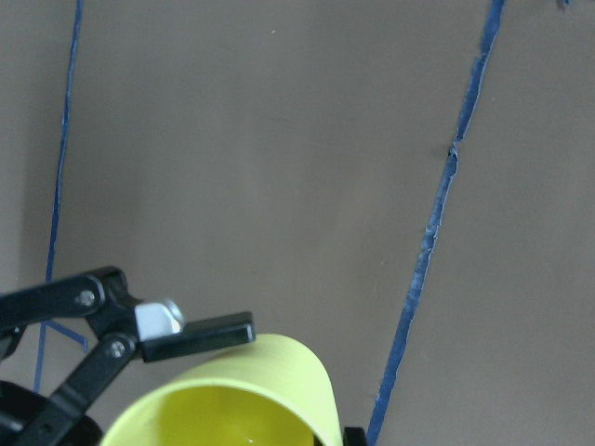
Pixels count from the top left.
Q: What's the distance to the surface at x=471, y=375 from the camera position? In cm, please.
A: 31.3 centimeters
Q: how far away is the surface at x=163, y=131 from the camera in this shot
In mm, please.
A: 410 millimeters
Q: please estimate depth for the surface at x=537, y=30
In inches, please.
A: 10.9 inches
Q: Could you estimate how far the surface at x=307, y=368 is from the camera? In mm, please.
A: 170 millimeters
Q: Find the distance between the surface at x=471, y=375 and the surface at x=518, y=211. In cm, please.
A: 12.4 centimeters
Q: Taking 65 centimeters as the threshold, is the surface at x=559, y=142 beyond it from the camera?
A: no
